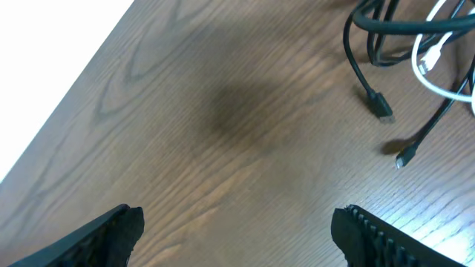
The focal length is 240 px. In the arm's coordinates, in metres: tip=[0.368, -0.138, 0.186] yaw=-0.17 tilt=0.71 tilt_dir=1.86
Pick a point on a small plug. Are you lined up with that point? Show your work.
Small plug: at (380, 107)
Spot straight below the gripper: (298, 191)
Error right in the image ≈ 0.087 m
Error up in the image ≈ 0.089 m
Image right, in the arm's axes = (cos(yaw), sin(yaw)) = (cos(-0.17), sin(-0.17)) = (0.986, -0.169)
Image up, in the arm's axes = (-sin(yaw), cos(yaw)) = (0.169, 0.986)
Move = error right * image right + error up * image up = 0.087 * (0.986, -0.169) + 0.089 * (0.169, 0.986) = (0.101, 0.073) m
New position = tip + move = (0.368, -0.138) + (0.101, 0.073) = (0.469, -0.065) m
Distance to move = sqrt(0.101^2 + 0.073^2) = 0.125 m
Lined up (within 0.02 m)? 0.125 >= 0.02, so no
